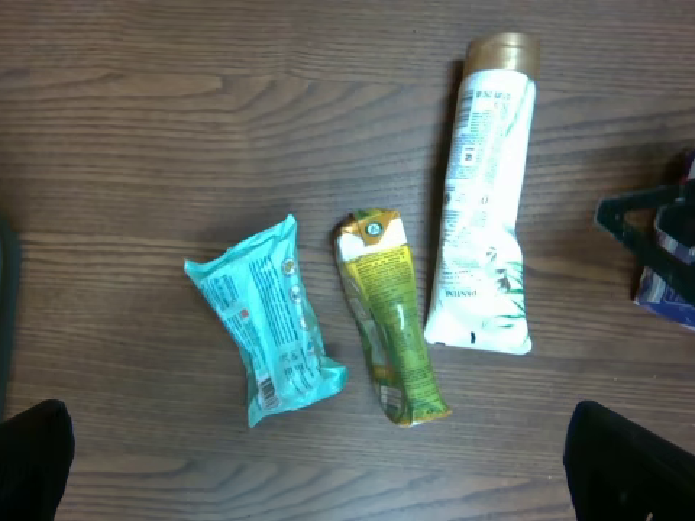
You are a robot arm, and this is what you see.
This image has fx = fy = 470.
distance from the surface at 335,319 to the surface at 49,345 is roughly 21.5 centimetres
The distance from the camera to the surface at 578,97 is 35.8 centimetres.
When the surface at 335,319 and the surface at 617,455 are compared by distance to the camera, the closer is the surface at 617,455.
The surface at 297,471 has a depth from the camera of 34.4 centimetres.
